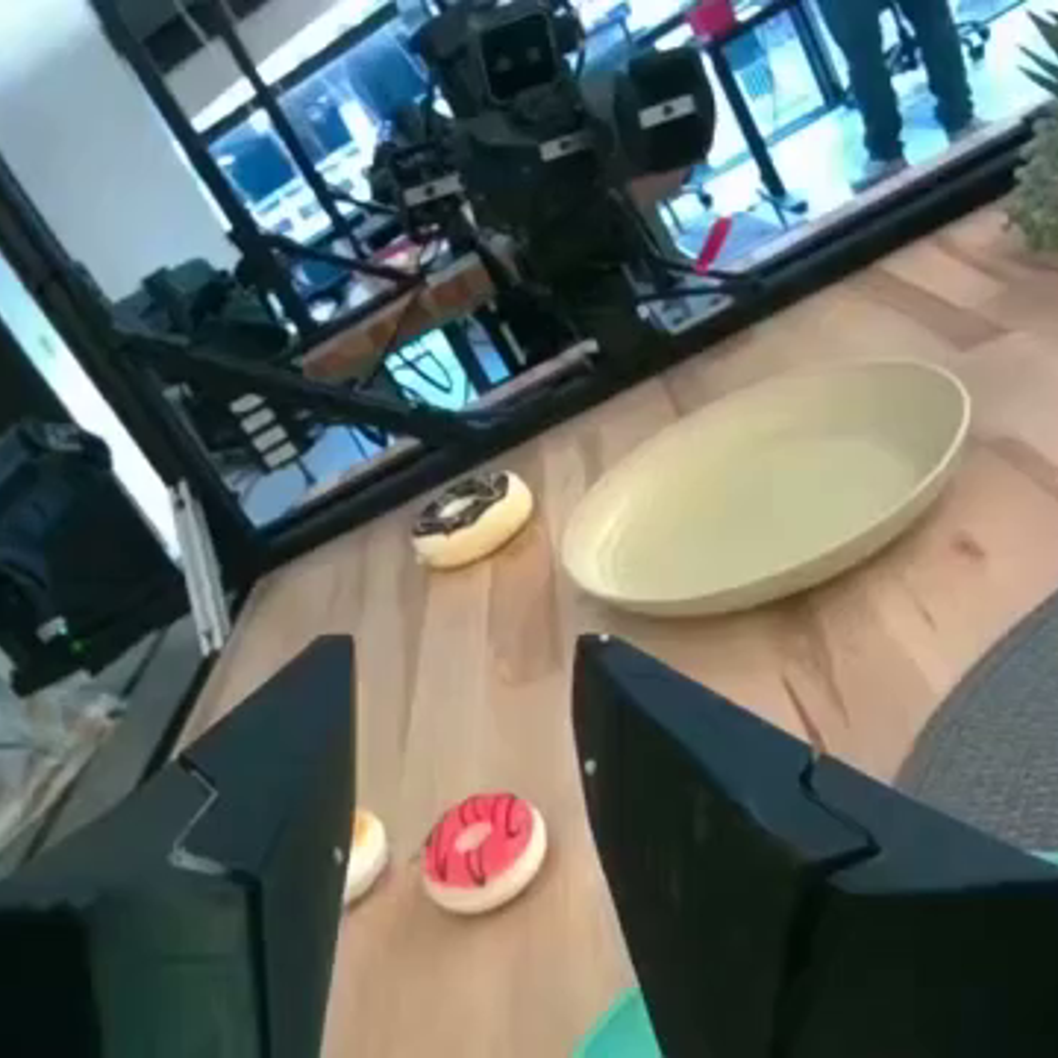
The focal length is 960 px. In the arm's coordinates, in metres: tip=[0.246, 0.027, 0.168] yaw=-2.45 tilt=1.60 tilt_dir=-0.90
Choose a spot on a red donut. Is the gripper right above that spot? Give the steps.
Red donut: pixel (486, 853)
Going straight down, the gripper lands: below the picture
Offset right in the picture ≈ -0.074 m
Offset up in the picture ≈ 0.193 m
Picture right, in the arm's axes = (cos(yaw), sin(yaw)) = (cos(-2.45), sin(-2.45)) = (-0.770, -0.638)
Picture up, in the arm's axes = (-sin(yaw), cos(yaw)) = (0.638, -0.770)
Move = offset right × picture right + offset up × picture up = -0.074 × (-0.770, -0.638) + 0.193 × (0.638, -0.770) = (0.180, -0.101) m
Goal = tip + move = (0.246, 0.027) + (0.180, -0.101) = (0.426, -0.074) m
Distance to move = √(0.180² + (-0.101)²) = 0.206 m
Lined up (within 0.02 m)? 0.206 ≥ 0.02, so no
